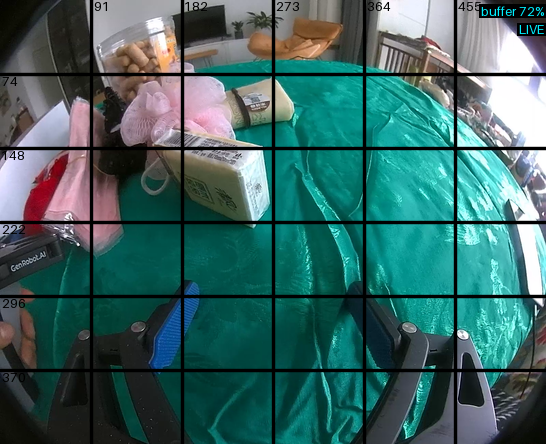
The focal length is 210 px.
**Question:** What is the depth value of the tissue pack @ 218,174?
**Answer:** 10.5 cm

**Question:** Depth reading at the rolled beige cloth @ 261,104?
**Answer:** 18.9 cm

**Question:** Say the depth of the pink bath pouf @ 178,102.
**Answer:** 12.5 cm

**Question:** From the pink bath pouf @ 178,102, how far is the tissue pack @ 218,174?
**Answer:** 7.9 cm

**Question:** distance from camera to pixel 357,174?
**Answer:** 16.5 cm

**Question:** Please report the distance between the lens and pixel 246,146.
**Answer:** 10.4 cm

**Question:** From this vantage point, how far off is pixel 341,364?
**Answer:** 8.9 cm

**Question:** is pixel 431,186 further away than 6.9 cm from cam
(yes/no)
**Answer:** yes

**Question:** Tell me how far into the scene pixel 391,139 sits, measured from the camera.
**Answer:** 20.3 cm

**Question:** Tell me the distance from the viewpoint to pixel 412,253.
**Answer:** 12.3 cm

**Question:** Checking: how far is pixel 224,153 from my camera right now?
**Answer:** 10.3 cm

